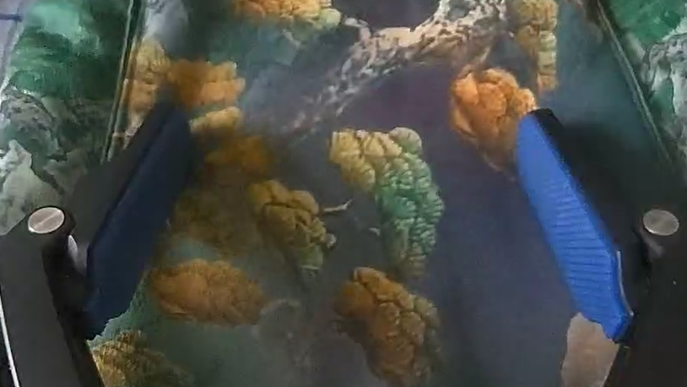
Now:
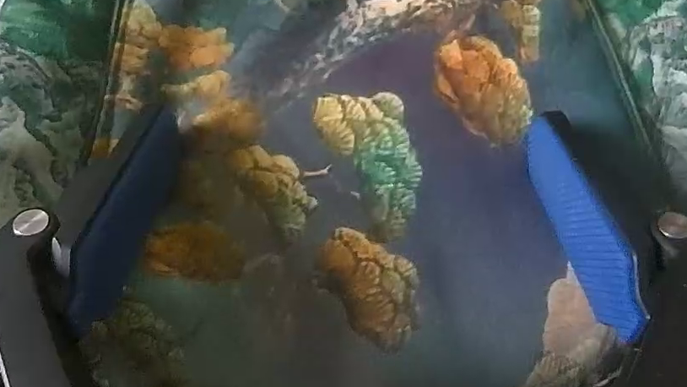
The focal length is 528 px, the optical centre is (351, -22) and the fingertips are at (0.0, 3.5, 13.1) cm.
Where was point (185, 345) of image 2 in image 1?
out of view
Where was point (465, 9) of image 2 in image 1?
[480, 41]
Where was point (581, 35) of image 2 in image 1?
[599, 59]
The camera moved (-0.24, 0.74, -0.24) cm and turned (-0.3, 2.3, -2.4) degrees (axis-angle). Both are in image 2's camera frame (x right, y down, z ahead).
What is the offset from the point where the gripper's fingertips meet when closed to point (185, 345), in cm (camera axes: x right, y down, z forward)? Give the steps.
Same point in image 1: out of view, so can't triangulate
Depth ≈ 6.8 cm
Right of the camera ≈ -2.7 cm
Down from the camera ≈ 6.1 cm
From the fingertips = (right, down, depth) − fingertips = (-2.7, 6.1, 6.8) − (0.0, 3.5, 13.1) = (-2.7, 2.6, -6.3) cm
Between the fingers? no
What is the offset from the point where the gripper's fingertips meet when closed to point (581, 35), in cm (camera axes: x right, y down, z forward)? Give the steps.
Same point in image 1: (599, 59)
Lens distortion: too large to triangulate
Depth ≈ 13.0 cm
Right of the camera ≈ 6.1 cm
Down from the camera ≈ 1.5 cm
From the fingertips = (right, down, depth) − fingertips = (6.1, 1.5, 13.0) − (0.0, 3.5, 13.1) = (6.1, -2.0, -0.1) cm
Between the fingers? no
